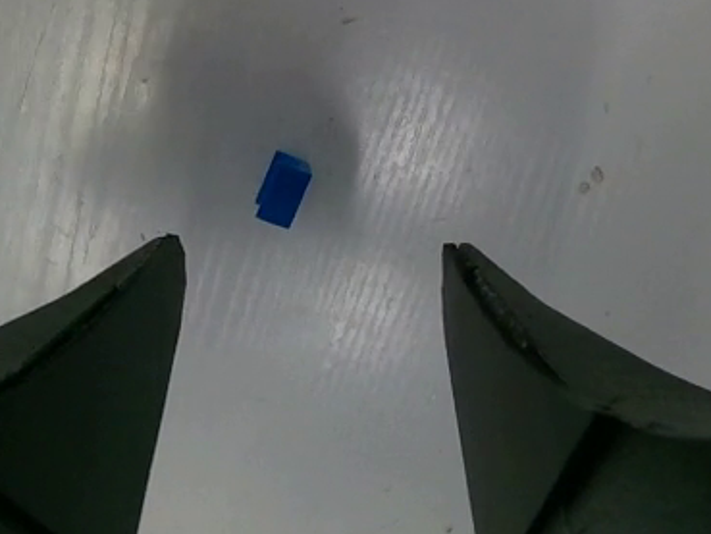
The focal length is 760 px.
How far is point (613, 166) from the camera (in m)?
0.215
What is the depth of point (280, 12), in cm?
19.5
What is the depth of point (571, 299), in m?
0.222
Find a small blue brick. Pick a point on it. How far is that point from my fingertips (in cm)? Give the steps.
Where the fingertips would meet: pixel (310, 258), depth ≈ 14.9 cm
Small blue brick: pixel (286, 184), depth ≈ 19.3 cm
Ahead = object depth - fingertip depth = 19.3 - 14.9 = 4.4 cm
Right of the fingertips ≈ -0.8 cm
Down from the fingertips ≈ -1.4 cm
Distance = √(ahead² + right² + down²) = √(4.4² + (-0.8)² + (-1.4)²) = 4.7 cm
